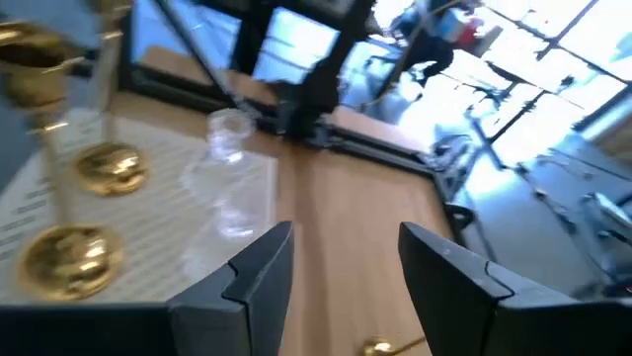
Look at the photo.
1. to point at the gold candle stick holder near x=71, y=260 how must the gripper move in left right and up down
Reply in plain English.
I'd say 0.200 metres to the left and 0.085 metres down.
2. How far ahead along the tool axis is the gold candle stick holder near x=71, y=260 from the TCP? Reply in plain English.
Approximately 0.106 metres.
